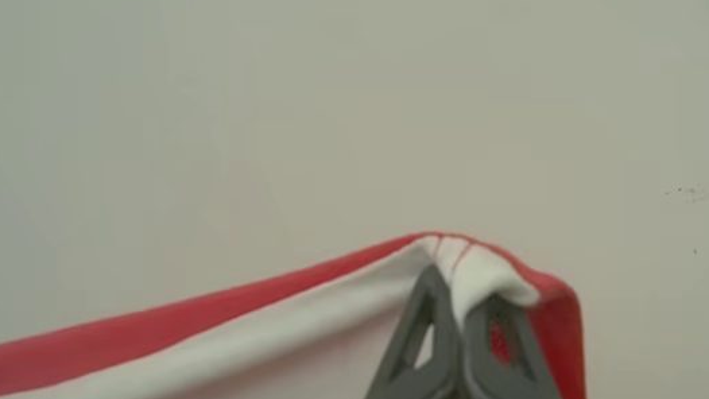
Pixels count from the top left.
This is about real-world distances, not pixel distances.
Distance between the point at (635, 169) and the point at (704, 196) please
Use a full sentence.
distance from the point at (635, 169) to the point at (704, 196) is roughly 0.04 meters
How far back from the lens is the point at (654, 159)? Use a full sentence.
Relative to the camera, the point at (654, 159) sits at a depth of 0.31 meters.
Estimate the distance from the camera to the point at (533, 185). Use a full sentence.
The distance from the camera to the point at (533, 185) comes out to 0.33 meters.
For this image, determine the depth of the point at (635, 169). Use a full sentence.
The distance from the camera to the point at (635, 169) comes out to 0.31 meters.
What's the range from the camera to the point at (485, 128)? Use a full sentence.
The distance from the camera to the point at (485, 128) is 0.34 meters.
